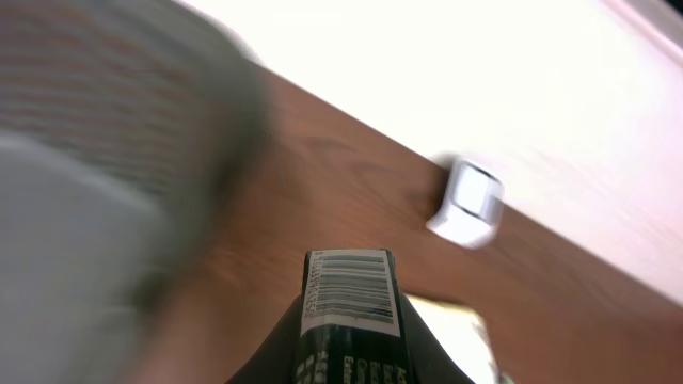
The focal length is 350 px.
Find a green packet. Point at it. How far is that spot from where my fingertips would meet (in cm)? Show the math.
Where the fingertips would meet: pixel (340, 315), depth ≈ 9.5 cm
Green packet: pixel (352, 348), depth ≈ 6.4 cm
Ahead = object depth − fingertip depth = 6.4 − 9.5 = -3.1 cm
Right of the fingertips ≈ 0.2 cm
Down from the fingertips ≈ -0.5 cm
Straight-line distance = √(ahead² + right² + down²) = √((-3.1)² + 0.2² + (-0.5)²) = 3.1 cm
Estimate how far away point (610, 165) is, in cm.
58.2
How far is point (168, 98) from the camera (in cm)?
50.0
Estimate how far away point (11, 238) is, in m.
0.337
